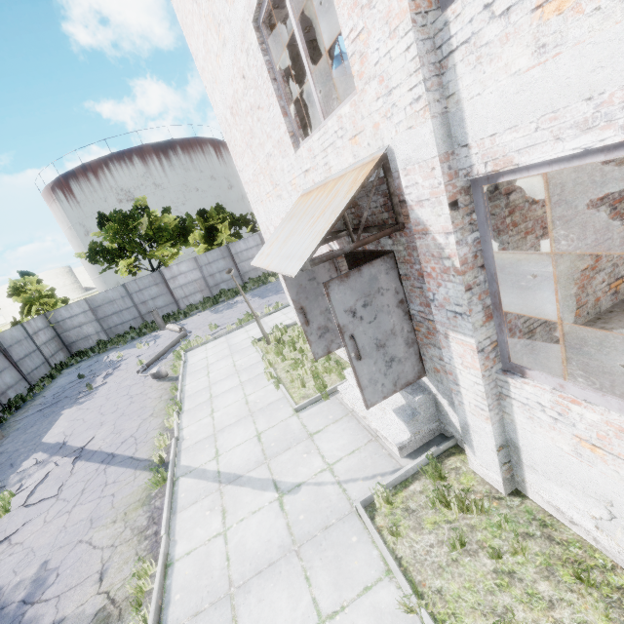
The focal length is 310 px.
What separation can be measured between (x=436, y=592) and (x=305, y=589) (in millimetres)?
1609

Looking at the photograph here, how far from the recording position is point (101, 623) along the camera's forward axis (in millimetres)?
4492

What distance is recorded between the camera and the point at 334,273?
680cm

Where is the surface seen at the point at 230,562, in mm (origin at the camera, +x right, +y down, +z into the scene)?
(-1221, 3751, 4680)

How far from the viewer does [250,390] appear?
9406mm

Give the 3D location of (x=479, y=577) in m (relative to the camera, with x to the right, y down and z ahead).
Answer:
(1.89, 3.00, 3.52)

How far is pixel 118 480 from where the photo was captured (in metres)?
7.52

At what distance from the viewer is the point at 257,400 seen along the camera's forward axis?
344 inches

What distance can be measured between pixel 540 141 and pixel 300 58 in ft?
25.6

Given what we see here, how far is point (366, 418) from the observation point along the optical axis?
6270mm

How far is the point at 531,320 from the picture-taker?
15.2ft

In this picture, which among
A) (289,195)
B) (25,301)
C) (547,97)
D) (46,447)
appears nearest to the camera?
(547,97)

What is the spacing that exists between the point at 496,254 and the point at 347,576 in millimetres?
4313

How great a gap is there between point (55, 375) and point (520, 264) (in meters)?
24.5

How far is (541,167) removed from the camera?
243 centimetres

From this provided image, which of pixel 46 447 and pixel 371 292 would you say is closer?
pixel 371 292

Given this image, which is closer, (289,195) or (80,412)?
(289,195)

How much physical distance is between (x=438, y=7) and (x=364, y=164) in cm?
161

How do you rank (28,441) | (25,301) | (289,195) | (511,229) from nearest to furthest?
(511,229) < (289,195) < (28,441) < (25,301)

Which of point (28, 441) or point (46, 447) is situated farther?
point (28, 441)

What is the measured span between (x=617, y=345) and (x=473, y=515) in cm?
310

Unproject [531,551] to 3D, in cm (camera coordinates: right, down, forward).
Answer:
(251, 273, 356)

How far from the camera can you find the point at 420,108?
2828 millimetres
